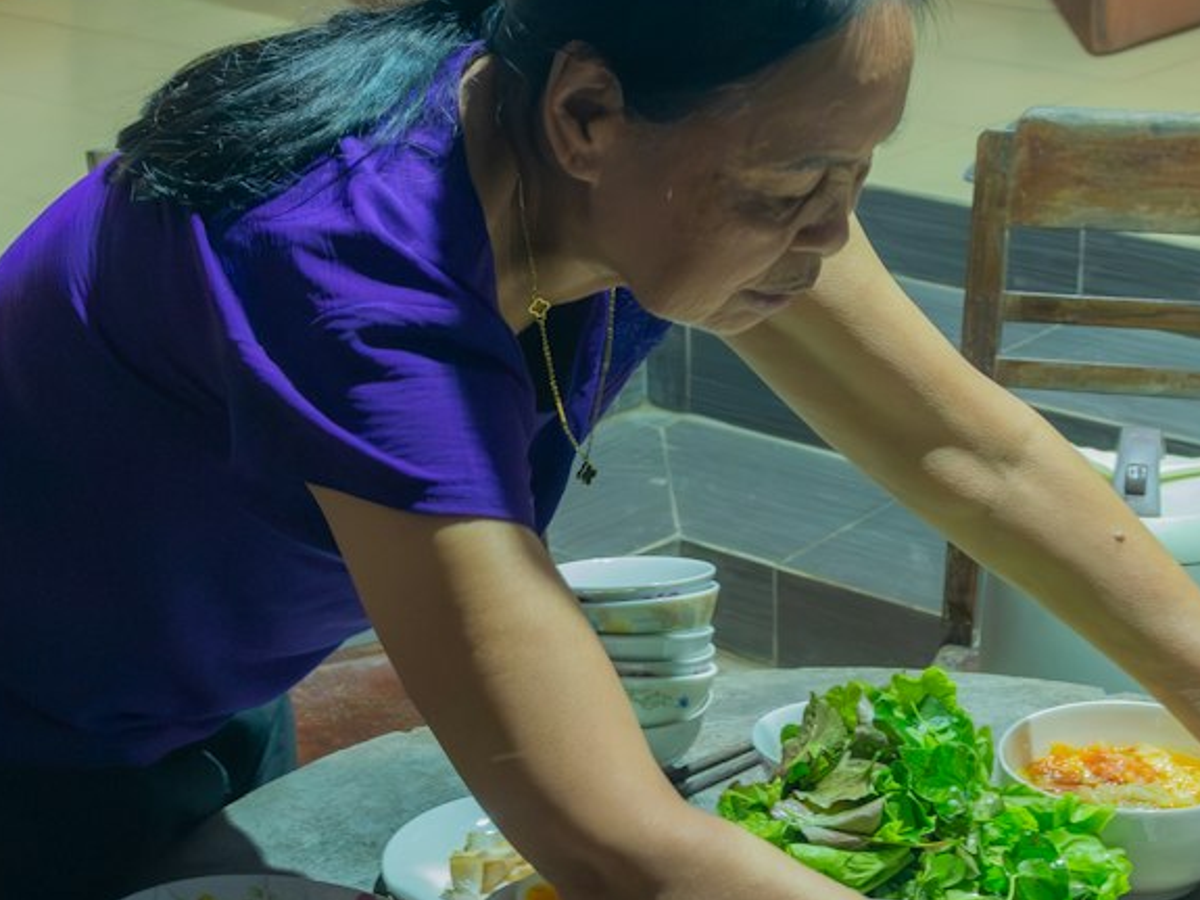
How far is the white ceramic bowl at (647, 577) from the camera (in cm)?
212.3
